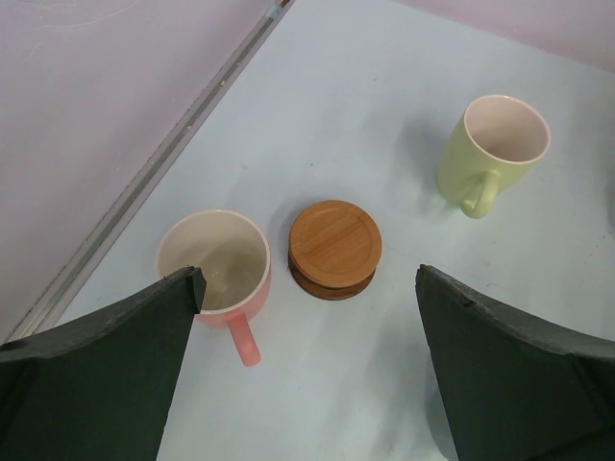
(1) One person says the pink mug seen at 221,242 is left of the yellow-green mug seen at 501,136 in the camera view; another says right. Which word did the mistaken person use: right or left?
Solution: right
(2) If the gripper shifted slightly left, as seen from its camera, would its distance to the yellow-green mug seen at 501,136 become larger or smaller?
Solution: larger
(3) If you crop this photo a little at a time from the bottom edge, which of the yellow-green mug seen at 501,136 or the pink mug seen at 221,242 gets cut off first?
Solution: the pink mug
